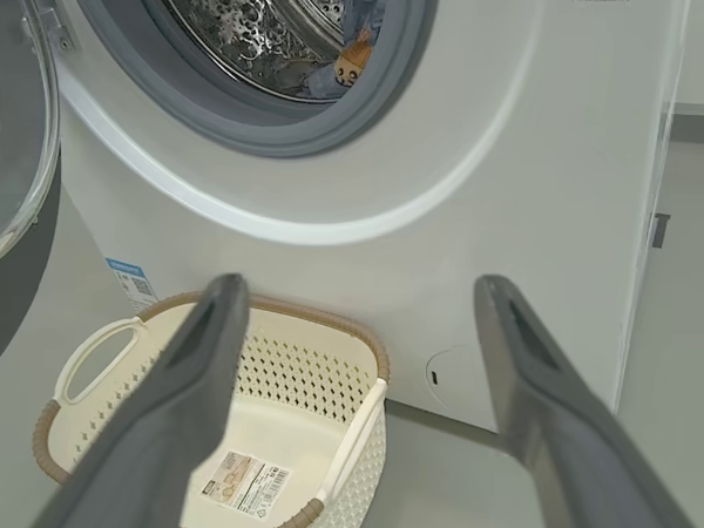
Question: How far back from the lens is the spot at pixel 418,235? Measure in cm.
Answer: 45.2

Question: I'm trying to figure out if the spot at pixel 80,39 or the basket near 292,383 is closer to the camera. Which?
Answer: spot at pixel 80,39

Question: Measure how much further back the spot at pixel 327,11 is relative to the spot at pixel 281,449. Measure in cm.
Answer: 11.3

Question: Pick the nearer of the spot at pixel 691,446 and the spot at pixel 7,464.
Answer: spot at pixel 691,446

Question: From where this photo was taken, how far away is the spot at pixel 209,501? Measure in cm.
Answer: 56.3

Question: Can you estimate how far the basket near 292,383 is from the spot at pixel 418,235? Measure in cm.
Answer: 25.2

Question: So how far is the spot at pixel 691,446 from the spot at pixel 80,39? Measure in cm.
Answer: 68.8

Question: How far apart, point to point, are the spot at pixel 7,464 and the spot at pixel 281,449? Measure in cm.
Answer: 33.1

